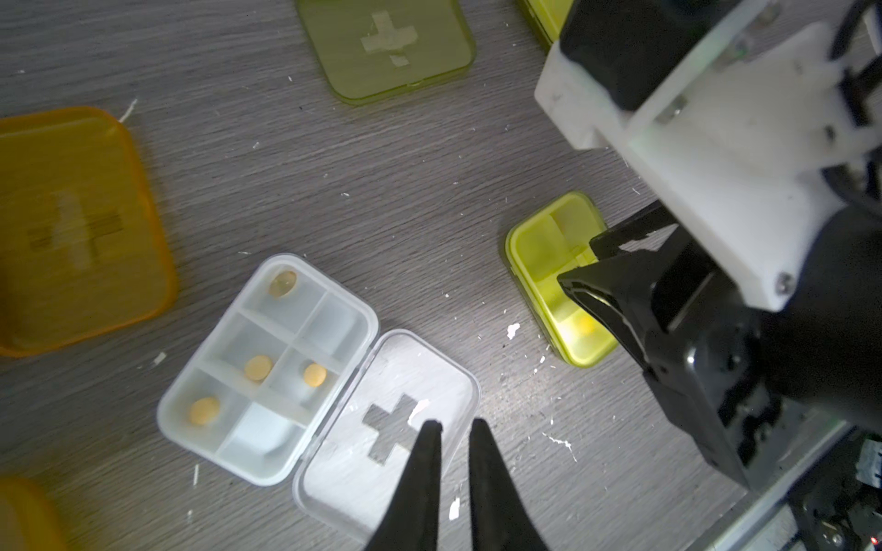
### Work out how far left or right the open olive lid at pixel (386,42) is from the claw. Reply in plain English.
The horizontal offset in the image from the tool tip to the open olive lid at pixel (386,42) is 39 mm to the left.

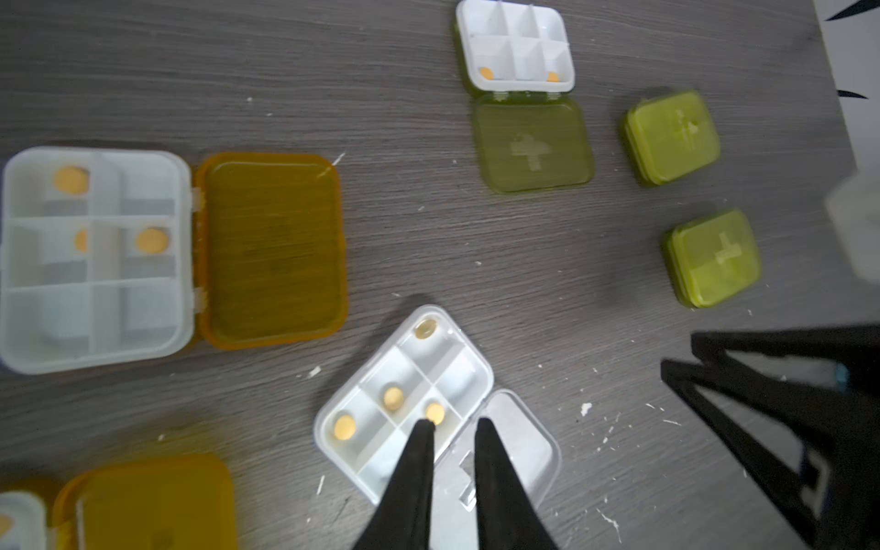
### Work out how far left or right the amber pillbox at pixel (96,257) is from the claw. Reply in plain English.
The horizontal offset in the image from the tool tip to the amber pillbox at pixel (96,257) is 158 mm to the left.

